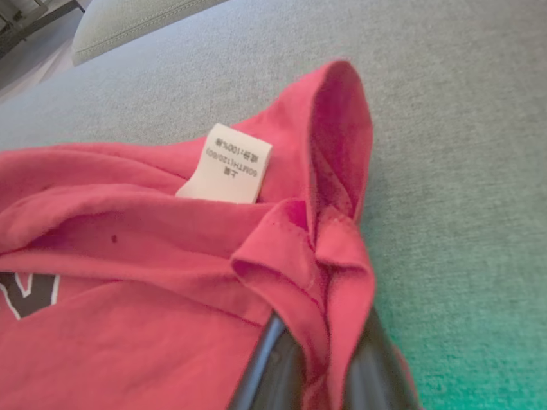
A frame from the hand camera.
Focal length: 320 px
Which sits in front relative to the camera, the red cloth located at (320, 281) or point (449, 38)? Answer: the red cloth located at (320, 281)
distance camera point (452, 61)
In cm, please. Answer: 13.3 cm
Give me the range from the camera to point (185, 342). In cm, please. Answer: 10.7 cm
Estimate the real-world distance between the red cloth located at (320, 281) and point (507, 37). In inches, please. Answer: 5.3 in
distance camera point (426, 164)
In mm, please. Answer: 110 mm
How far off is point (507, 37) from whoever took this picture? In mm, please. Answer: 129 mm
